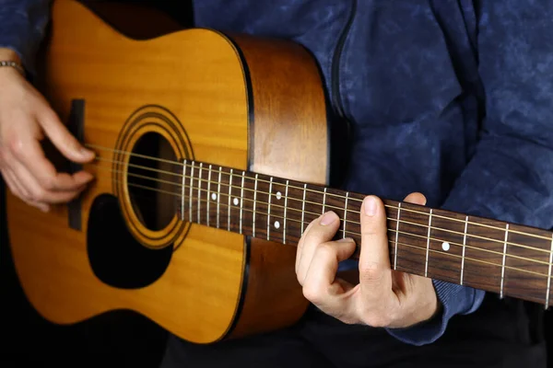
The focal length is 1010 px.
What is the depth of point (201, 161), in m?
0.977
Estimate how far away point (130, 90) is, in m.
1.082
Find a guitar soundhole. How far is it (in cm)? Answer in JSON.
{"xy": [154, 181], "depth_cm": 110.5}
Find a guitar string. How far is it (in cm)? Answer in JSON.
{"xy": [332, 195], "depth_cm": 83.6}
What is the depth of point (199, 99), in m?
0.992
